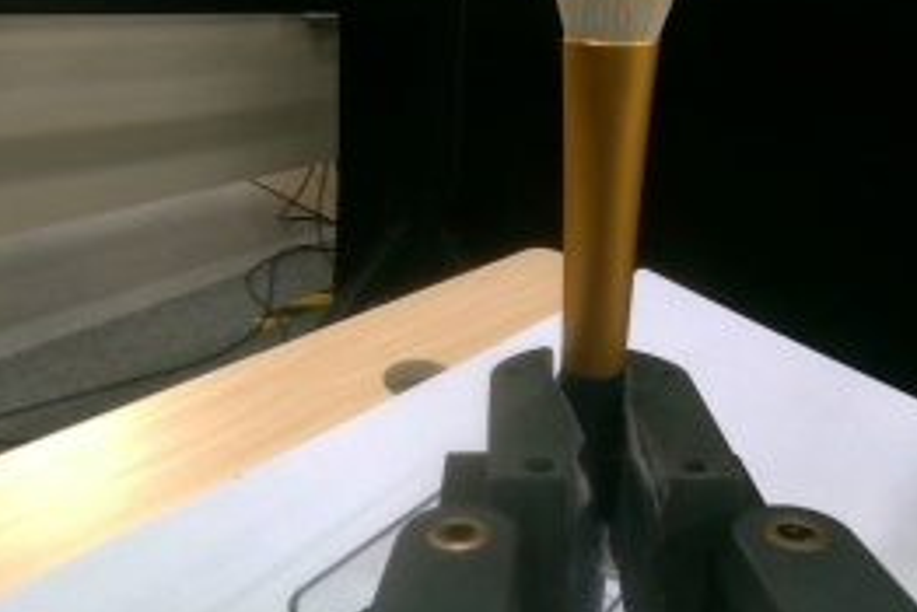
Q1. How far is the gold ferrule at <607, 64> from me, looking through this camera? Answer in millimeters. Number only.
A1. 77

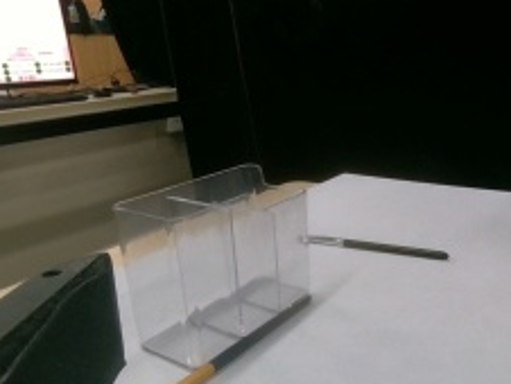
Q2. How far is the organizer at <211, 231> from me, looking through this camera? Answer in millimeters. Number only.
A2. 291

